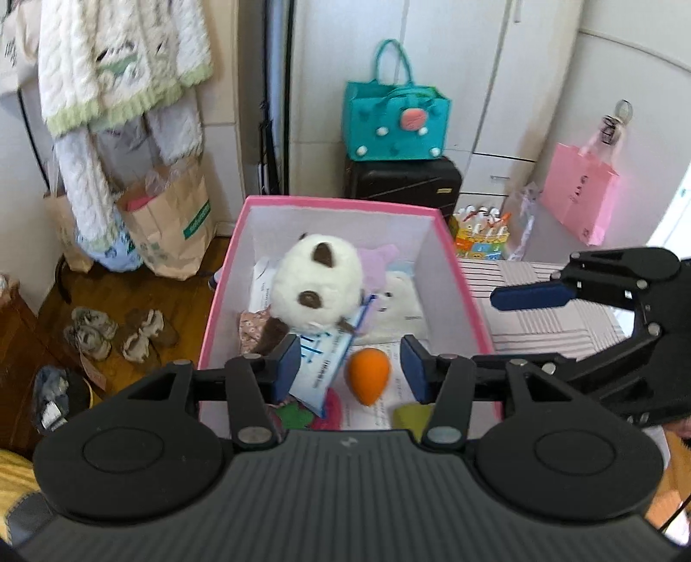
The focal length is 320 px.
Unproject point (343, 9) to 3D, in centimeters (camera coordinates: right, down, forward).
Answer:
(-1.1, -70.7, 67.8)

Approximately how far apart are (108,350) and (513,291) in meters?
1.189

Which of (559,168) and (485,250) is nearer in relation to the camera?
(559,168)

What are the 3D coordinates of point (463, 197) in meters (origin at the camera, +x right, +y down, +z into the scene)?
(0.466, -0.281, 1.224)

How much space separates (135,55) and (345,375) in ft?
2.475

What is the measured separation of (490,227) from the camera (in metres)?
1.210

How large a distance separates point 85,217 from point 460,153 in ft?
3.870

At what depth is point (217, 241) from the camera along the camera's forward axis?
4.198 feet

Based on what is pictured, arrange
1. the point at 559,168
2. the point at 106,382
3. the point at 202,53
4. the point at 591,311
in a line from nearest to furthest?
the point at 591,311, the point at 202,53, the point at 106,382, the point at 559,168

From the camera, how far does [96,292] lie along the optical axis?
102.8cm

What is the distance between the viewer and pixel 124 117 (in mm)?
525

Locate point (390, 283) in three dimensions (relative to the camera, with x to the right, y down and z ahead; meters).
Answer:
(0.047, 0.017, 0.354)

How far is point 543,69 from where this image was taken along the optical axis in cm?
82.9

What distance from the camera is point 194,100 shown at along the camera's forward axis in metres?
0.862

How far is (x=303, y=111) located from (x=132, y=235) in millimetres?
647

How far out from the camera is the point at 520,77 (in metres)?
0.858

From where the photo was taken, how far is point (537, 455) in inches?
1.79

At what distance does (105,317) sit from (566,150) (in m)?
1.706

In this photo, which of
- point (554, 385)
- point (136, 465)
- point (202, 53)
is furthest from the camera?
point (202, 53)

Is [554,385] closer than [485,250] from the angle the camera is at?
Yes

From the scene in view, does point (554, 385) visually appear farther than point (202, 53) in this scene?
No

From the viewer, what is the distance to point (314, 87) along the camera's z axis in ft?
2.761

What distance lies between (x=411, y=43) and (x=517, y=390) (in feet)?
3.262
